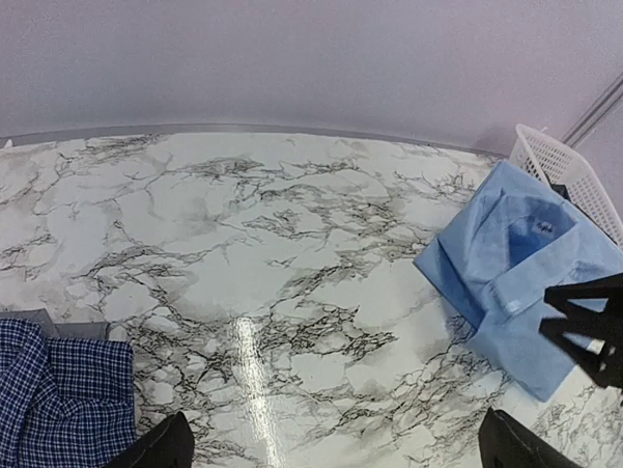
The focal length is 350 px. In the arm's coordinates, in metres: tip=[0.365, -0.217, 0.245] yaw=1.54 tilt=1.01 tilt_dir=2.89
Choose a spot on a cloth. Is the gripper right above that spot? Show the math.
Cloth: pixel (90, 329)
Going straight down, the gripper lands at: (253, 440)
Gap right in the image ≈ -0.166 m
Gap up in the image ≈ 0.079 m
Image right, in the arm's axes = (cos(yaw), sin(yaw)) = (cos(1.54), sin(1.54)) = (0.031, 1.000)
Image up, in the arm's axes = (-sin(yaw), cos(yaw)) = (-1.000, 0.031)
Move = gap right × image right + gap up × image up = -0.166 × (0.031, 1.000) + 0.079 × (-1.000, 0.031) = (-0.084, -0.164) m
Goal = tip + move = (0.365, -0.217) + (-0.084, -0.164) = (0.281, -0.381) m
Length of the move = √((-0.084)² + (-0.164)²) = 0.184 m
Lined up (within 0.02 m)? 0.184 ≥ 0.02, so no
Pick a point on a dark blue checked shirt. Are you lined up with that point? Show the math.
Dark blue checked shirt: pixel (64, 415)
Going straight down, the gripper lands at: (253, 440)
Gap right in the image ≈ -0.160 m
Gap up in the image ≈ -0.005 m (measured in the arm's xy plane; from this camera angle, the point appears above the landing spot)
Image right, in the arm's axes = (cos(yaw), sin(yaw)) = (cos(1.54), sin(1.54)) = (0.031, 1.000)
Image up, in the arm's axes = (-sin(yaw), cos(yaw)) = (-1.000, 0.031)
Move = gap right × image right + gap up × image up = -0.160 × (0.031, 1.000) + (-0.005) × (-1.000, 0.031) = (0.000, -0.160) m
Goal = tip + move = (0.365, -0.217) + (0.000, -0.160) = (0.365, -0.377) m
Length of the move = √(0.000² + (-0.160)²) = 0.160 m
Lined up (within 0.02 m)? 0.160 ≥ 0.02, so no
